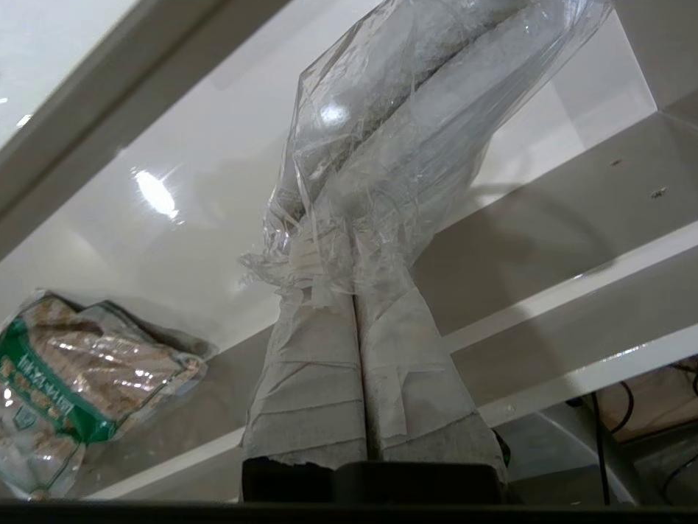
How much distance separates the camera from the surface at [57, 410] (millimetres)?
490 mm

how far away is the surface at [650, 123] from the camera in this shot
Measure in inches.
14.6 in

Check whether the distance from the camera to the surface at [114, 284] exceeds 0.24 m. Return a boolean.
True

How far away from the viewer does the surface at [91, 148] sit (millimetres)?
411 mm

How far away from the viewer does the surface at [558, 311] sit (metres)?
0.298 m

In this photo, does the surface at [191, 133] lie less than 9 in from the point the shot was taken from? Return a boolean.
False

